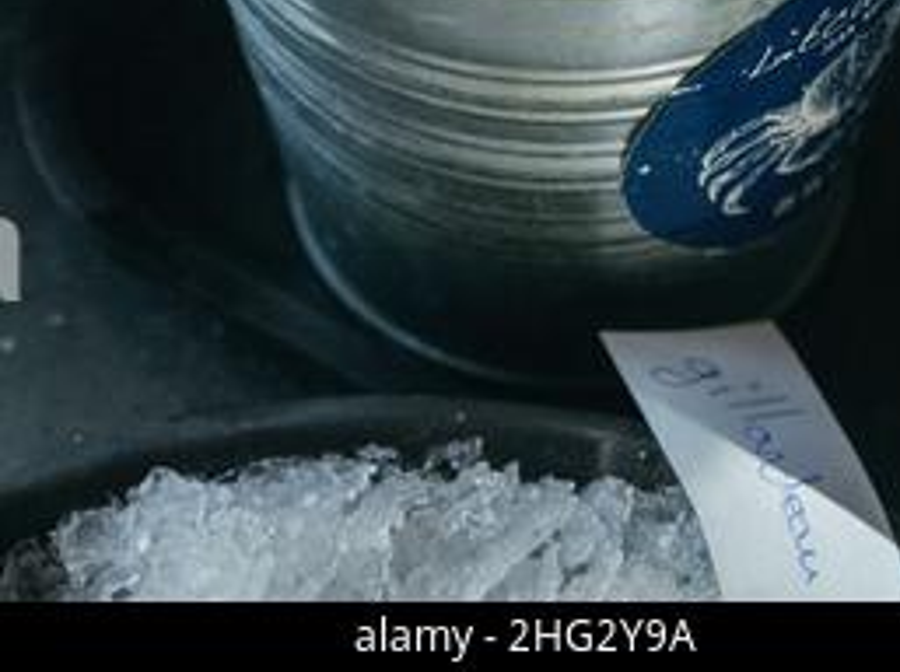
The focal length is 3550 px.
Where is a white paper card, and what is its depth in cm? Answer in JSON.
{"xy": [761, 467], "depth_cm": 61.5}
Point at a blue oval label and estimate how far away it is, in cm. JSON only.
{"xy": [775, 103], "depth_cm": 60.4}
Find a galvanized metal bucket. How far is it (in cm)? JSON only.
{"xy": [579, 82], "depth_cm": 58.1}
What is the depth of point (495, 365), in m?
0.657
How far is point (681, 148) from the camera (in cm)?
60.3
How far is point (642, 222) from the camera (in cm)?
61.9
